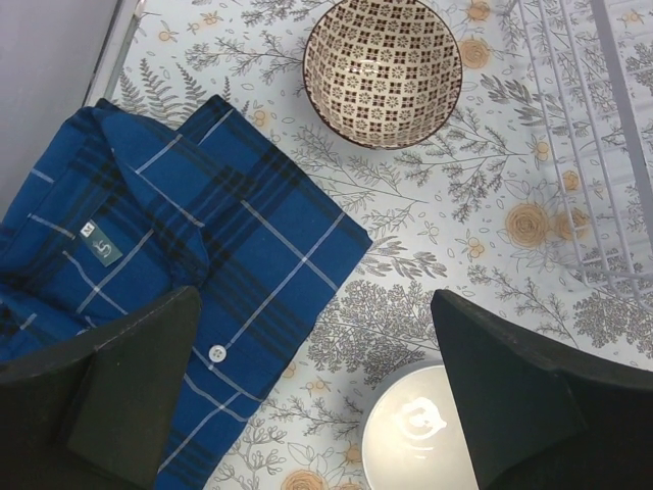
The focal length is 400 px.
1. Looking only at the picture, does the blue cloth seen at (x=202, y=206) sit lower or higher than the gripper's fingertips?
Higher.
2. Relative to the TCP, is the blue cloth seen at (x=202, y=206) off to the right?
Nope.
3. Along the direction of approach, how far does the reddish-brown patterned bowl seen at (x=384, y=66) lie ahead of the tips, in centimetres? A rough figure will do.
25 centimetres.
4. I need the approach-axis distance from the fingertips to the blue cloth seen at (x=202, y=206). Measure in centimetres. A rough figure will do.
13 centimetres.
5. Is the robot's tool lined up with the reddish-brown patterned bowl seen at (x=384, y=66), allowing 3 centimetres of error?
Nope.
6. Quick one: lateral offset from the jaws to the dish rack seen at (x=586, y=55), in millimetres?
244 millimetres to the right.
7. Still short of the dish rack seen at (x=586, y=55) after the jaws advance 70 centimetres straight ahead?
Nope.
